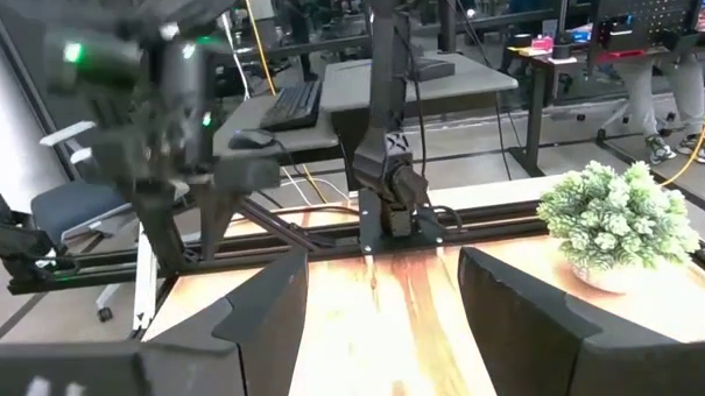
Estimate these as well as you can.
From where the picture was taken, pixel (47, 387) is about 0.04 m away.
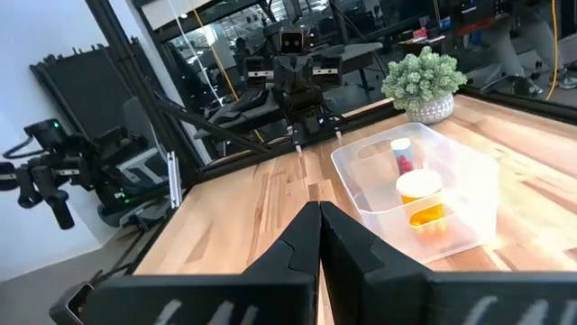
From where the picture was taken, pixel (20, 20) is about 2.57 m away.
